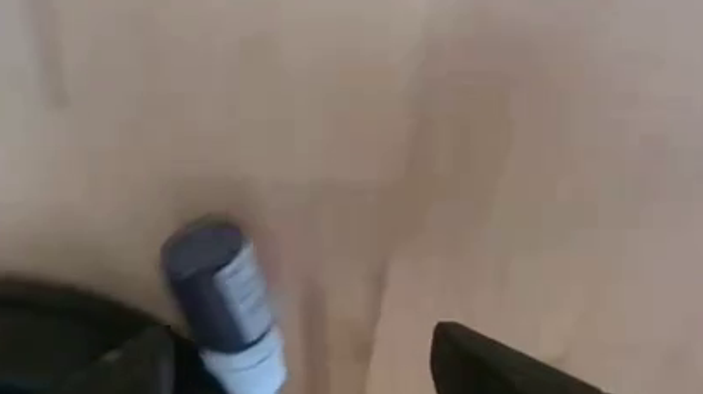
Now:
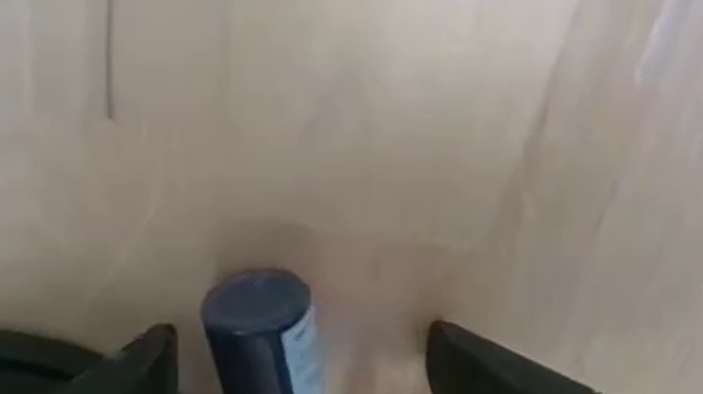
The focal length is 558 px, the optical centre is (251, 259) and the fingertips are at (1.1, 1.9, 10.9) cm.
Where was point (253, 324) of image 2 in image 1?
[194, 268]
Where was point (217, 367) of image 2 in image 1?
[179, 301]
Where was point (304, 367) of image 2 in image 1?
[246, 296]
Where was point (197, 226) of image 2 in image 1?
[149, 184]
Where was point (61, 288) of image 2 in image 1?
[48, 242]
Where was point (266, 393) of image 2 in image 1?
[216, 323]
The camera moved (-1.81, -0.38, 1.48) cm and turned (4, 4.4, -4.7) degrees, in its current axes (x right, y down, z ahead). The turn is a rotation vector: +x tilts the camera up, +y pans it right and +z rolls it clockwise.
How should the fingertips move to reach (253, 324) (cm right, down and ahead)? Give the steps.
Match in image 1: (194, 268)
Lens distortion: small
Without the rotation = (194, 268) rotated by (-4, -4.4, 4.7) degrees = (148, 301)
Shift in x = 148 − 253 = -105 px
Pixels from centre = 148 − 251 = -103 px
Depth = (focal length × move right − pixels from centre × move ahead) ÷ shift = (558 × (-1.81) − (-103) × 1.48) ÷ (-105) = (-1009.98 − (-152.44)) ÷ (-105) = -857.54 ÷ (-105) = 8.2 cm
Right of the camera = (x − centre x) × depth ÷ focal length = (253 − 251) × 8.2 ÷ 558 = 0.0 cm
Down from the camera = (y − centre y) × depth ÷ focal length = (324 − 259) × 8.2 ÷ 558 = 1.0 cm
Offset = (right, down, depth) − fingertips = (0.0, 1.0, 8.2) − (1.1, 1.9, 10.9) = (-1.1, -0.9, -2.7) cm
Between the fingers? maybe
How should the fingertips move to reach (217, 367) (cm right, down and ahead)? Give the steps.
Match in image 1: (179, 301)
Lens distortion: small
Without the rotation = (179, 301) rotated by (-4, -4.4, 4.7) degrees = (129, 333)
Shift in x = 129 − 217 = -88 px
Pixels from centre = 129 − 251 = -122 px
Depth = (focal length × move right − pixels from centre × move ahead) ÷ shift = (558 × (-1.81) − (-122) × 1.48) ÷ (-88) = (-1009.98 − (-180.56)) ÷ (-88) = -829.42 ÷ (-88) = 9.4 cm
Right of the camera = (x − centre x) × depth ÷ focal length = (217 − 251) × 9.4 ÷ 558 = -0.6 cm
Down from the camera = (y − centre y) × depth ÷ focal length = (367 − 259) × 9.4 ÷ 558 = 1.8 cm
Offset = (right, down, depth) − fingertips = (-0.6, 1.8, 9.4) − (1.1, 1.9, 10.9) = (-1.7, -0.1, -1.5) cm
Between the fingers? yes
